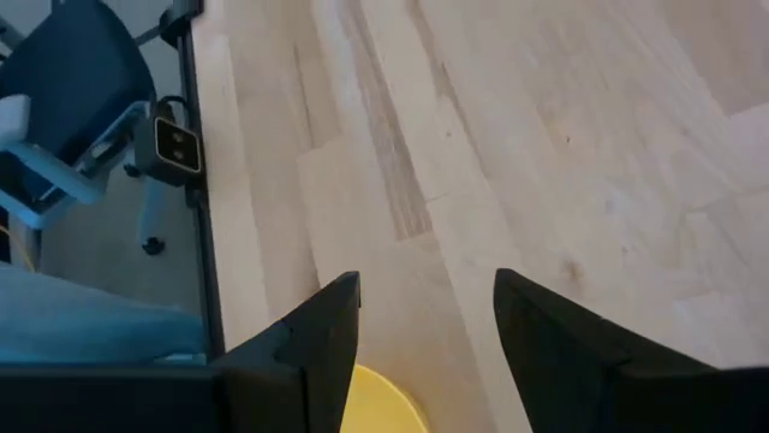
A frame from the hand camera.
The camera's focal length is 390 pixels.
- What about the yellow mini bowl seen at x=380, y=409, within 7 centimeters of the jaw tips? Yes or no?
- no
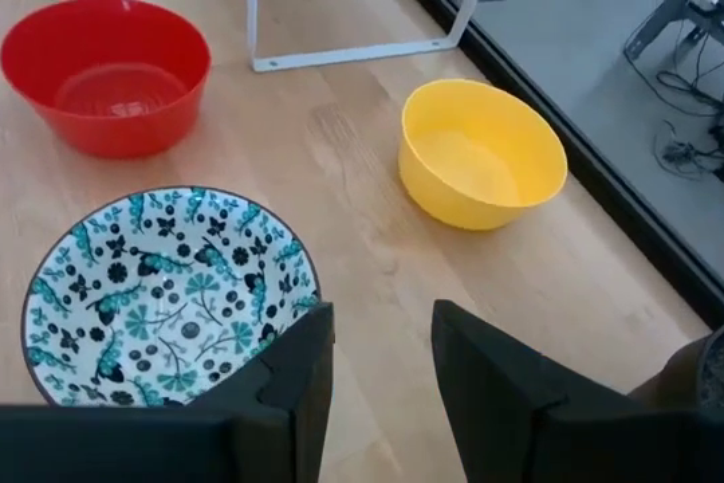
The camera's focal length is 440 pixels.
- What about the red bowl seen at x=107, y=58, within 71 centimeters of the jaw tips? Yes or no?
- yes
